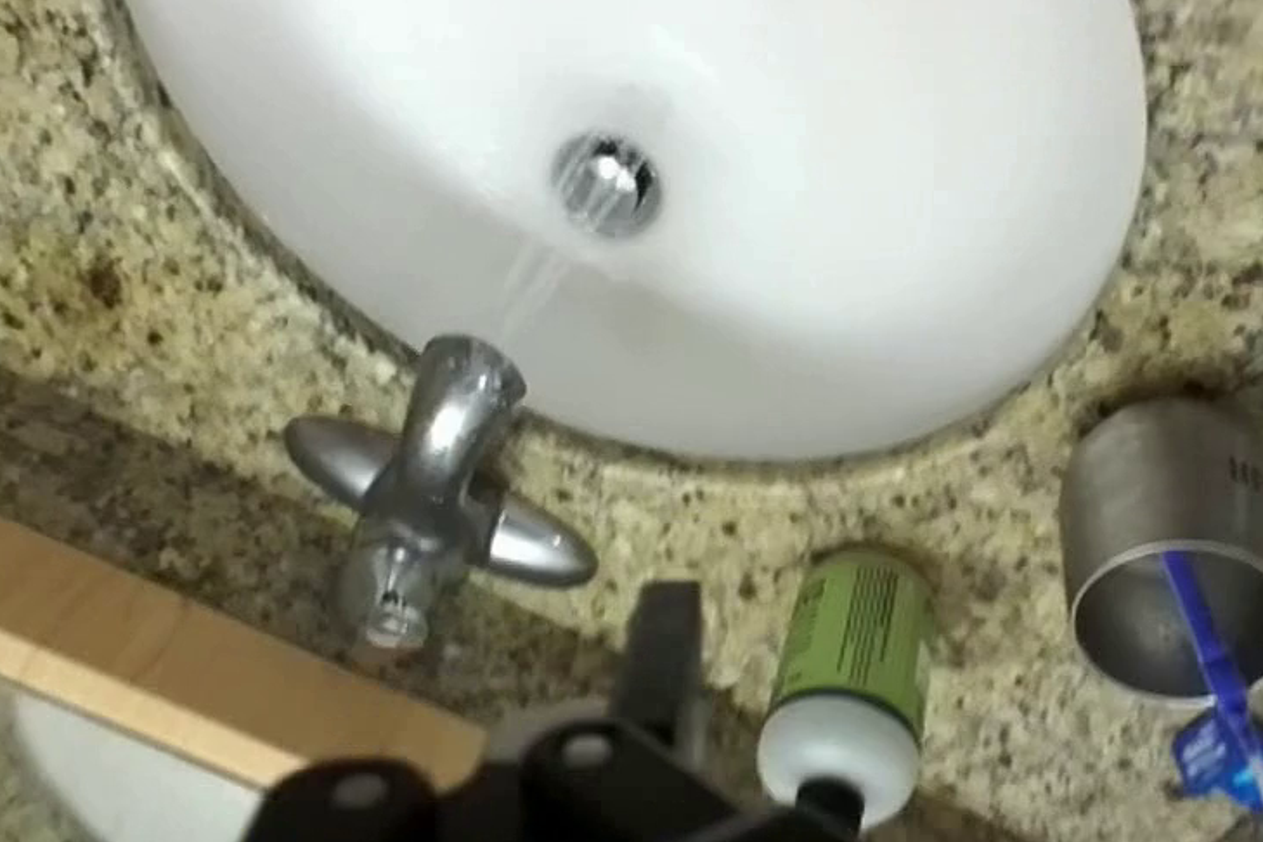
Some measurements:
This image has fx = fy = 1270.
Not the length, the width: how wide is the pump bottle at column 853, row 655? 2.5 inches
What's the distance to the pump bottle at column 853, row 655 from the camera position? 21.2 inches
